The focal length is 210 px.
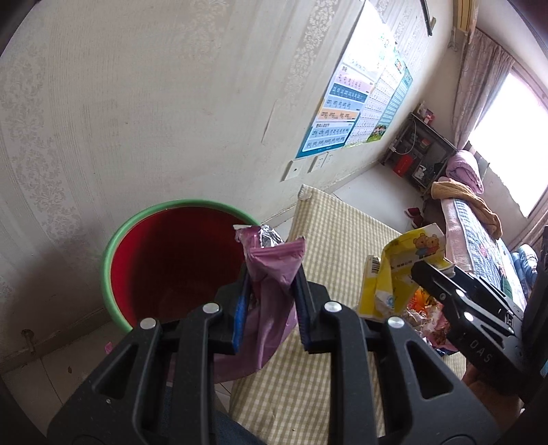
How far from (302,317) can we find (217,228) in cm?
29.9

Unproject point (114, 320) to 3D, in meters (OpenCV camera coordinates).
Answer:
(-0.171, 0.115, 0.158)

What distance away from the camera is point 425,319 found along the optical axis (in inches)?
9.99

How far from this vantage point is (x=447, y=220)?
3.049 feet

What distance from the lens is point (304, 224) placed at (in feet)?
1.33

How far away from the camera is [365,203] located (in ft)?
4.73

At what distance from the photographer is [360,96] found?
2.302 ft

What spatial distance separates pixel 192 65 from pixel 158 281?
399 millimetres

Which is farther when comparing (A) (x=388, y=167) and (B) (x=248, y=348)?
(A) (x=388, y=167)

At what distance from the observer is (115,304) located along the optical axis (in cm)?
17.0

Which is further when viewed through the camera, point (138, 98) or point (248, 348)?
point (138, 98)

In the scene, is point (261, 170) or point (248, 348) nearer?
point (248, 348)

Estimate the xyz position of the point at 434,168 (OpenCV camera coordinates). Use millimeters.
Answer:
(1959, -548, 1952)

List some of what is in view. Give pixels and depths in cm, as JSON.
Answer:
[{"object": "table", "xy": [329, 226], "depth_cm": 42.5}, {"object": "bin", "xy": [113, 240], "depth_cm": 21.9}, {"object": "wall", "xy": [137, 103], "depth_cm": 22.2}, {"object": "pink wrapper", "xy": [271, 274], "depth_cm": 9.6}]

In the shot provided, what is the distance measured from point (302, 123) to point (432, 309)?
1.912 feet

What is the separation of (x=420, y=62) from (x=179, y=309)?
1875 millimetres

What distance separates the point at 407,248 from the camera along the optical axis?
0.15m

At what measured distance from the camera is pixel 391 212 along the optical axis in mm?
1502
